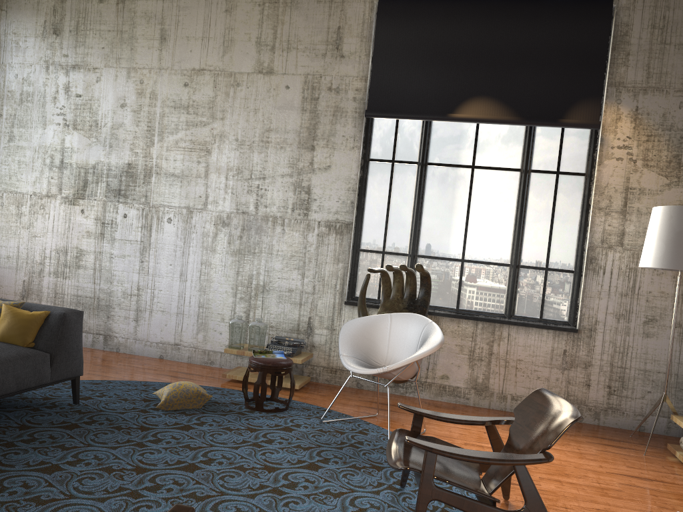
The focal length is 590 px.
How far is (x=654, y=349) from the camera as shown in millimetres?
6055

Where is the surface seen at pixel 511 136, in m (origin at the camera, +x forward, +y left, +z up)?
(6.42, -1.84, 1.51)

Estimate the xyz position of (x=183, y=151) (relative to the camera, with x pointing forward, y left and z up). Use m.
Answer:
(7.13, 1.90, 1.50)

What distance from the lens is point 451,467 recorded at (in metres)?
3.60

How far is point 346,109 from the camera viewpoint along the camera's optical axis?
6695 mm

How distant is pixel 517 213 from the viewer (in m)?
6.41

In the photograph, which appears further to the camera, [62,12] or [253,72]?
[62,12]

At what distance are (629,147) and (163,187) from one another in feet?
17.2

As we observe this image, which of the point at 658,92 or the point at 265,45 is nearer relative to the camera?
the point at 658,92

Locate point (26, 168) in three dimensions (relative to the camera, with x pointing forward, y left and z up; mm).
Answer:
(7605, 4054, 1374)

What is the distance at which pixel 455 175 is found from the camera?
6558mm

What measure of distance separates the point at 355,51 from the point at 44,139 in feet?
13.5

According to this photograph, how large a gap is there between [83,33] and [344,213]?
13.3 ft

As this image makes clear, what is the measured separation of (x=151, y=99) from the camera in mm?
7208

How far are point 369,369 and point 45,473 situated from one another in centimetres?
242

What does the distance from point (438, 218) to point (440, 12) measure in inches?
87.7

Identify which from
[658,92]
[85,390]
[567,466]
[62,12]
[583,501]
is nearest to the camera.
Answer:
[583,501]

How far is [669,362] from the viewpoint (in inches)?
216

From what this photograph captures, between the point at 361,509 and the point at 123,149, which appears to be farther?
the point at 123,149

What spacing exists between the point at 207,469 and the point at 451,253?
3.72 m

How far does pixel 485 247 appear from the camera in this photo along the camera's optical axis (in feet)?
21.3

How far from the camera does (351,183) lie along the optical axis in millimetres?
6699

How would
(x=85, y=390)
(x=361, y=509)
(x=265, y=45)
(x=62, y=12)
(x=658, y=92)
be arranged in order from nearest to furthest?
1. (x=361, y=509)
2. (x=85, y=390)
3. (x=658, y=92)
4. (x=265, y=45)
5. (x=62, y=12)
